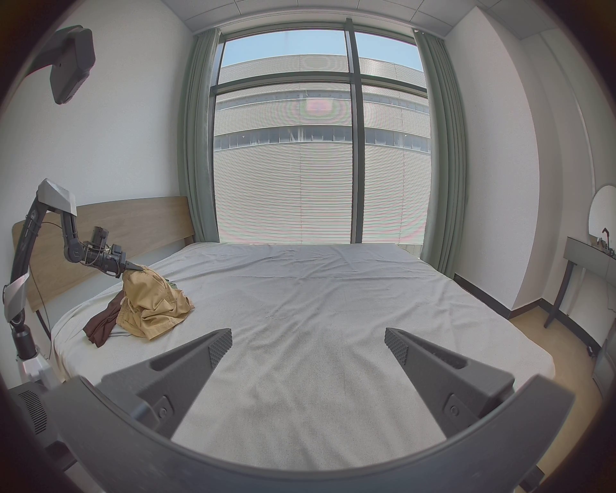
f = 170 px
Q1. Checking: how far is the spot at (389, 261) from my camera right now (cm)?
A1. 101.1 centimeters

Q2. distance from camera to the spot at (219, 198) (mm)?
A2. 1507 millimeters

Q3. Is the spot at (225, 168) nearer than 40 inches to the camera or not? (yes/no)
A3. No

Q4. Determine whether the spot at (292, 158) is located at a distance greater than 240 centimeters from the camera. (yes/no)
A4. No

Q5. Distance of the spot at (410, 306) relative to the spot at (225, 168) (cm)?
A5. 179.6 centimeters

